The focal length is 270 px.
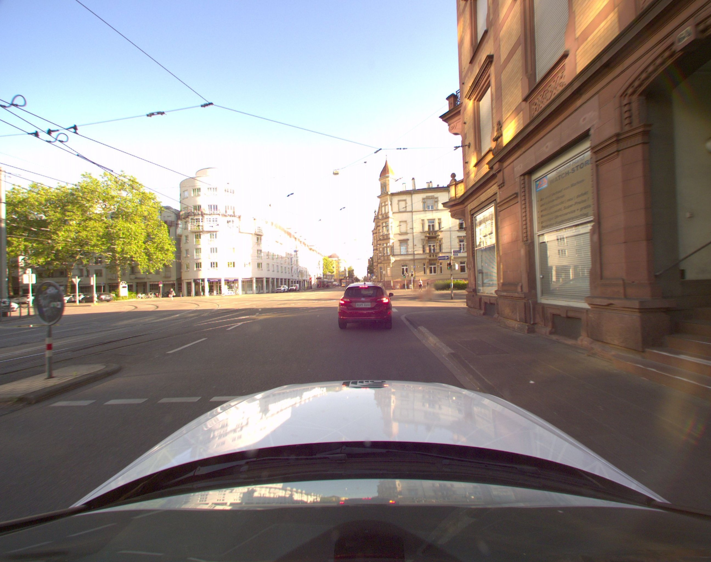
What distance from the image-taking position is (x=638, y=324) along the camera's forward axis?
12.7 ft

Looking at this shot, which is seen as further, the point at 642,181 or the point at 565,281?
the point at 565,281

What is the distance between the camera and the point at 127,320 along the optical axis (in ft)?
44.4

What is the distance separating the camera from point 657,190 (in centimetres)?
402

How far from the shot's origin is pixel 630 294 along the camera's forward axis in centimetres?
407

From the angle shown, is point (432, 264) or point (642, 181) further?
point (432, 264)

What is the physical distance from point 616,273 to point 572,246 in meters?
1.38

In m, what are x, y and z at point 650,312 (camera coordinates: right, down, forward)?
(4.26, 0.48, 3.91)

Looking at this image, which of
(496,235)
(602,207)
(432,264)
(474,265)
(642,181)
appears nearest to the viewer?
(642,181)

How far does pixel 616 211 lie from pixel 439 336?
4.03 meters

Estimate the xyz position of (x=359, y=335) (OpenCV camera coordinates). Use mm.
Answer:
(-33, 1570, 7587)

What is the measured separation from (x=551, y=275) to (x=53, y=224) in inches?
2497

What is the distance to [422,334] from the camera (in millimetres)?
7430

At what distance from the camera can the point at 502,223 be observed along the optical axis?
7.59 metres

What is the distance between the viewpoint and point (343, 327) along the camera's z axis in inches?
324

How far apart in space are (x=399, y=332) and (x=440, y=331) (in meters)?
1.18

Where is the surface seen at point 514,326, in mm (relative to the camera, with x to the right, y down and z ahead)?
(4058, 1217, 7015)

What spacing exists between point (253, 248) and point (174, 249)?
13507 mm

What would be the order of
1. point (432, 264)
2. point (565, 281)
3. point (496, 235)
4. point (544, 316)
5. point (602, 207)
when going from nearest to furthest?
point (602, 207), point (565, 281), point (544, 316), point (496, 235), point (432, 264)

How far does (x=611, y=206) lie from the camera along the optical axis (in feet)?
14.1

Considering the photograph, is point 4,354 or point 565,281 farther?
point 4,354

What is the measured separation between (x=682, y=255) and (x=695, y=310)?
82cm

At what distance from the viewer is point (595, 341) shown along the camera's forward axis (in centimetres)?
463
